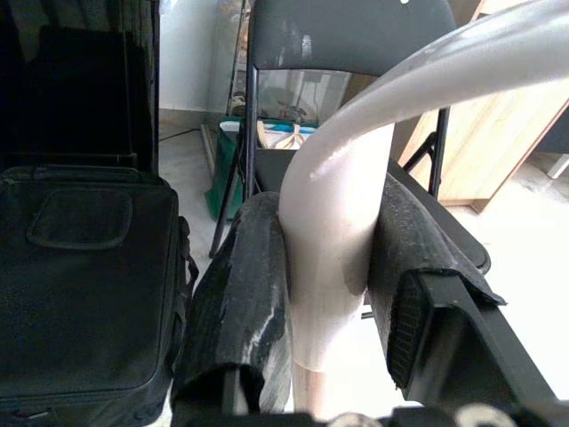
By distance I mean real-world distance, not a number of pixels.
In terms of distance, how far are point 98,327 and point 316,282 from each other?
1.793 ft

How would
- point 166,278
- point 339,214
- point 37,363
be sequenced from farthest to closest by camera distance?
point 166,278
point 37,363
point 339,214

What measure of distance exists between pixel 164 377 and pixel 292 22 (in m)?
0.58

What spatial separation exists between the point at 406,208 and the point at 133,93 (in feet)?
2.81

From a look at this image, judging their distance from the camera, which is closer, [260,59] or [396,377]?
[396,377]

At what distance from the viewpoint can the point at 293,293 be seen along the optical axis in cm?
8.4

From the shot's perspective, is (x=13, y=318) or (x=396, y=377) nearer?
(x=396, y=377)

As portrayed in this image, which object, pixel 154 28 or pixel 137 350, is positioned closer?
pixel 137 350

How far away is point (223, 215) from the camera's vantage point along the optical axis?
33.23 inches

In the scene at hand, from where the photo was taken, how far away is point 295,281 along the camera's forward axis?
0.266 ft

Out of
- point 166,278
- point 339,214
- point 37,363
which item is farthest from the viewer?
point 166,278

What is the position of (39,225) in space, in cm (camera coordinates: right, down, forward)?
(-44.8, 2.7, 65.5)

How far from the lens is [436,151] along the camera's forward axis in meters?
0.75

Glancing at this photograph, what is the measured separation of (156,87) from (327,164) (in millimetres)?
822

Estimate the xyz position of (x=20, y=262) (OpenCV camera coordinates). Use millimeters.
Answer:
(-427, 84, 580)

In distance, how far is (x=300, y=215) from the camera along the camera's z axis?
71 millimetres

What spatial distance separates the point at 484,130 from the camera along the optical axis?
3.684ft

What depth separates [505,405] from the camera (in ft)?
0.20

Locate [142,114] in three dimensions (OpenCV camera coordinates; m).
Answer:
(-0.320, -0.216, 0.809)

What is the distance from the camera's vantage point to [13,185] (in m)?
0.72

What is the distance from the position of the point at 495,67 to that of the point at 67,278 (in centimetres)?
65.9

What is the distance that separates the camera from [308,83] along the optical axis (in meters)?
1.22
